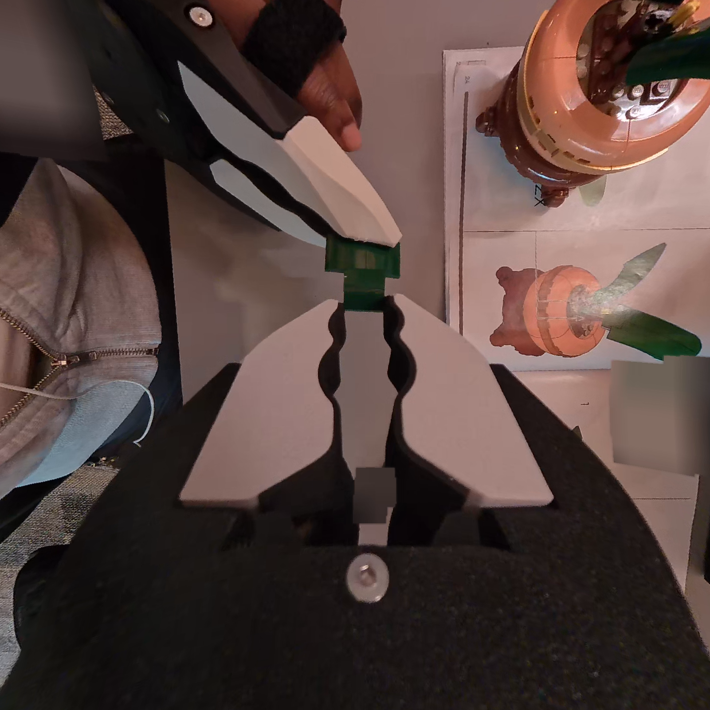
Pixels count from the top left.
I need to know which is nearer the camera, pixel <189, 465> or pixel <292, 241>. Answer: pixel <189, 465>
Under 10 inches from the camera, pixel <680, 30>? (Y/N) Answer: Y
If you measured straight from pixel <680, 30> to pixel <470, 445> with a ruler, what would you get? A rough figure will do. Answer: 6 inches
Camera-wise, pixel <70, 200> or pixel <481, 26>, which is closer? Answer: pixel <481, 26>
Straight-line distance, pixel <507, 426> to pixel <481, 26>? A rough figure will do. Answer: 10 inches
Pixel <470, 445> is how far from the camera? A rough figure will do. Answer: 3 inches
